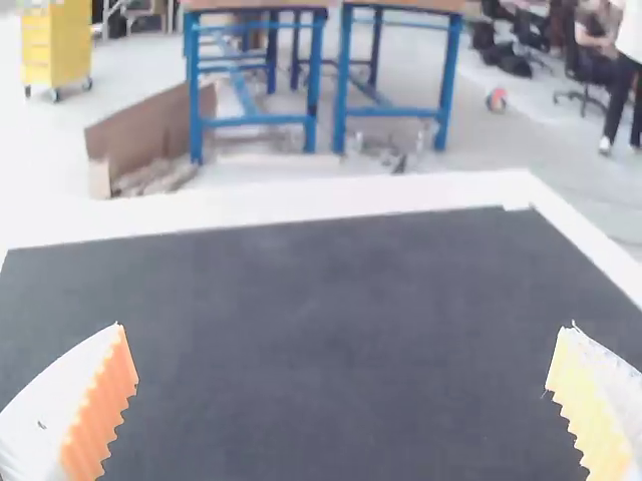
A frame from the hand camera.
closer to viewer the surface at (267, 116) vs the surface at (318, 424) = The surface at (318, 424)
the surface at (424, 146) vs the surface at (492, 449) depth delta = 2.65 metres
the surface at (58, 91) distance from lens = 4.02 metres
